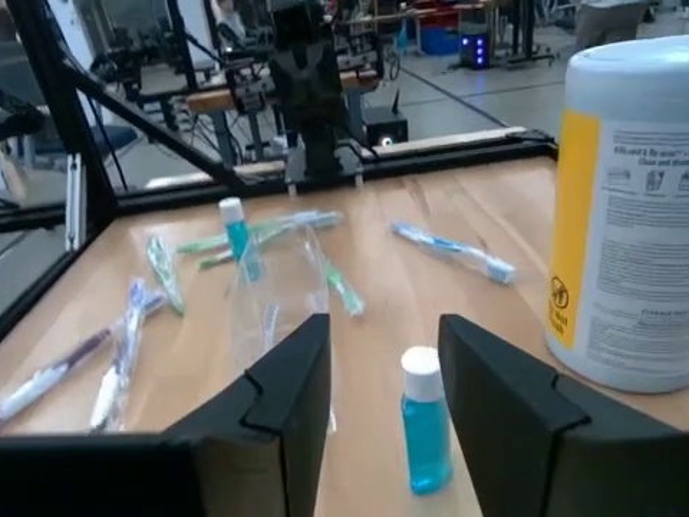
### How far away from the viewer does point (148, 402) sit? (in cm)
It's about 37.0 centimeters away.

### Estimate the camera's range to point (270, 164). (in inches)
That's 35.5 inches.

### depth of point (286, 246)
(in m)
0.583 meters or so.

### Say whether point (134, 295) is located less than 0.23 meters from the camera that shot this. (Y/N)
N

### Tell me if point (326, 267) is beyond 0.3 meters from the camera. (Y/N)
Y

